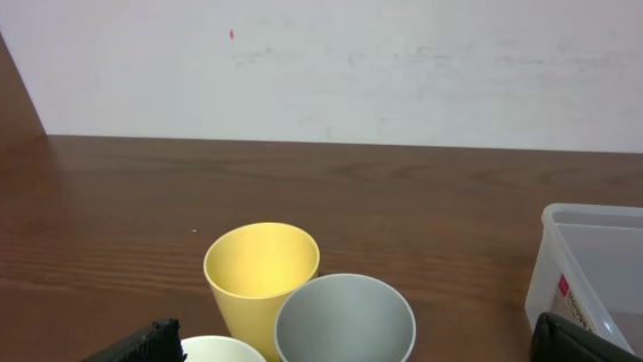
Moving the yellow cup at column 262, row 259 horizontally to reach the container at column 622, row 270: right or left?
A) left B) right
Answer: B
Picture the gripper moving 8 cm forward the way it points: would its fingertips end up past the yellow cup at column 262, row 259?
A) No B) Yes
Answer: A
